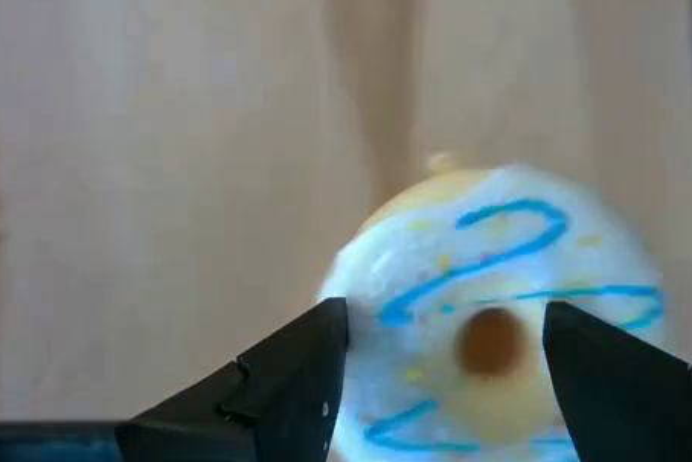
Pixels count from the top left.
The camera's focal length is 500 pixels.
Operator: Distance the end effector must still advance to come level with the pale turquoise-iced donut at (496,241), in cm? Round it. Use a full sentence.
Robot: In the gripper's forward direction, the gap from the tips to the pale turquoise-iced donut at (496,241) measures 1 cm.
